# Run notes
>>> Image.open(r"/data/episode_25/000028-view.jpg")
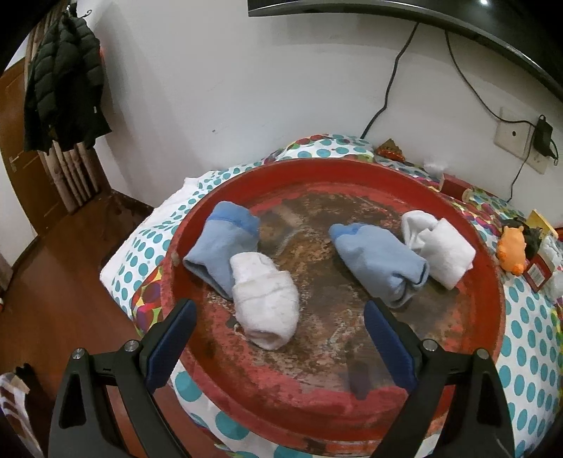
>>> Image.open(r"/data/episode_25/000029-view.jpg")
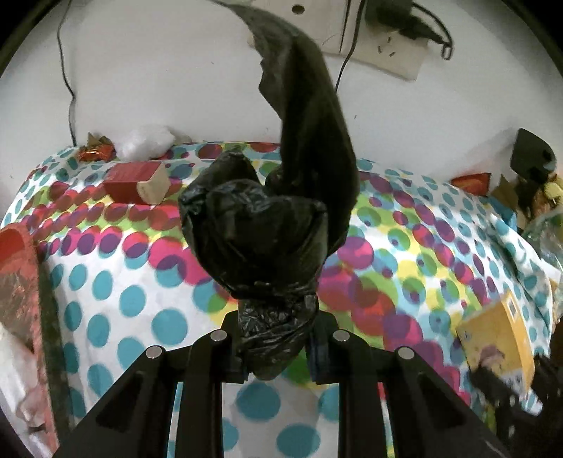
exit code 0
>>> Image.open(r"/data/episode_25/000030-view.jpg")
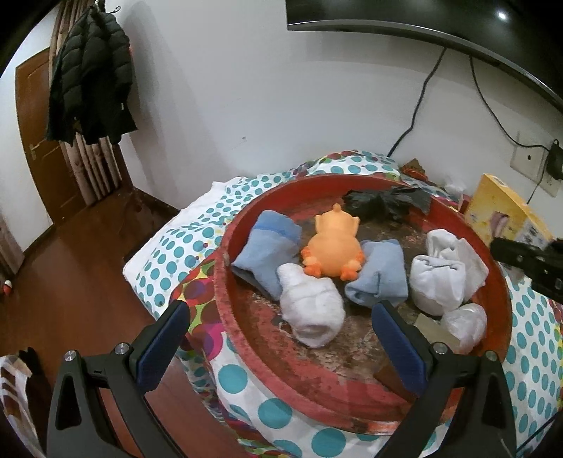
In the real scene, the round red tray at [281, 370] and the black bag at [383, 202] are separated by 23 cm, point to point.
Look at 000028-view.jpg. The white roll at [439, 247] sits 15 cm from the camera.
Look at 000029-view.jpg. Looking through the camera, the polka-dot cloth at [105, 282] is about 12 cm away.
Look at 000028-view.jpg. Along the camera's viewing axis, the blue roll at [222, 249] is 17 cm out.
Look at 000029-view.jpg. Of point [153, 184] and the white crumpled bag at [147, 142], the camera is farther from the white crumpled bag at [147, 142].
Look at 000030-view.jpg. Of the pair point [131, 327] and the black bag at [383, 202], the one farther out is point [131, 327].
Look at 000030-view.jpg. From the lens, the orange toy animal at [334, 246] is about 19 cm away.
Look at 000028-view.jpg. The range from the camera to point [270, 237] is 23 cm.
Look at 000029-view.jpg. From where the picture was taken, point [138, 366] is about 5 cm away.
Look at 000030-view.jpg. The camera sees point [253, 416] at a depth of 12 cm.
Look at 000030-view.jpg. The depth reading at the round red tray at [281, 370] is 14 cm.
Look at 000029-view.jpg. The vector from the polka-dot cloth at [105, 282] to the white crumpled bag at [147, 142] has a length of 15 cm.
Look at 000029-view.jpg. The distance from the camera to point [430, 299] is 14 cm.
